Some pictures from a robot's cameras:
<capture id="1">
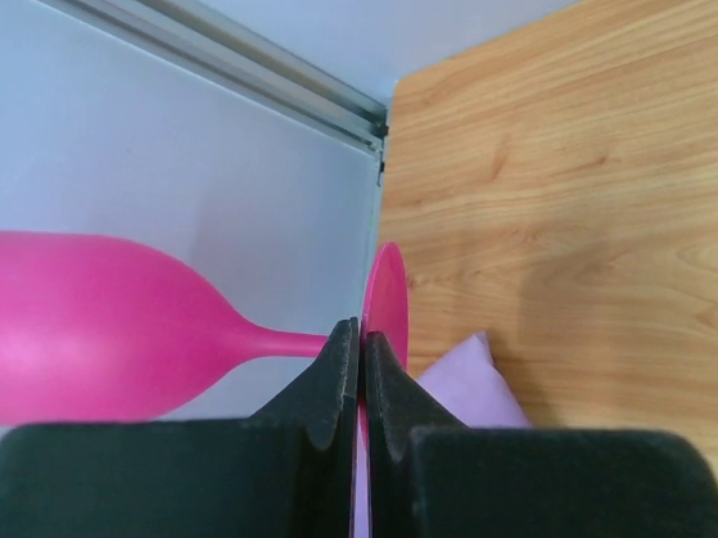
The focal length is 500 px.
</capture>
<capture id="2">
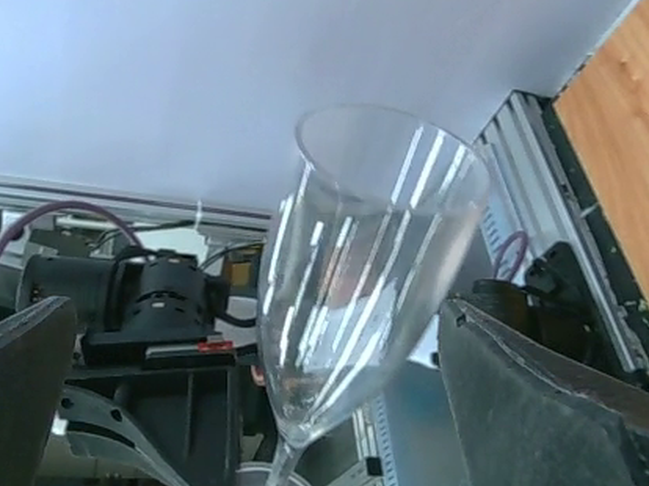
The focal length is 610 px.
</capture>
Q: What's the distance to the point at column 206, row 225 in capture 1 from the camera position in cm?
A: 33.8 cm
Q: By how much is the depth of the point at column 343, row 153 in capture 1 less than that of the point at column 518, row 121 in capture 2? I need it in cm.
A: 32.0 cm
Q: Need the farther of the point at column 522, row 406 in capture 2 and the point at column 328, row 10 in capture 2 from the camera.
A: the point at column 328, row 10 in capture 2
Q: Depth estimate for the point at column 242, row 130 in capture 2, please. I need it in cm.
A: 75.1 cm
